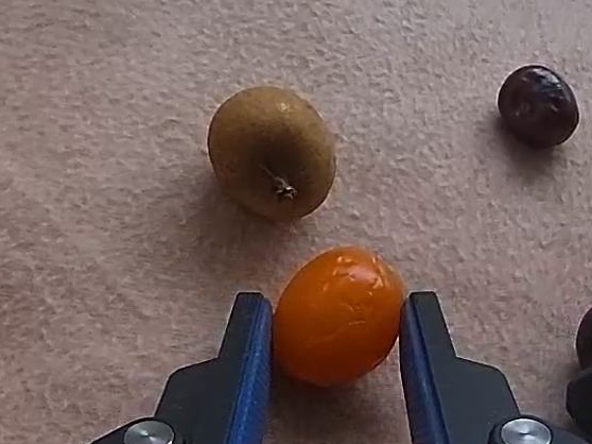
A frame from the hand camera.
To get to the brown kiwi at (270, 140), does the small orange fruit at (340, 308) need to travel up or down in the frame?
Answer: up
width of the brown kiwi at (270, 140) more than 5.8 centimetres? Reply YES or NO.
Answer: NO.
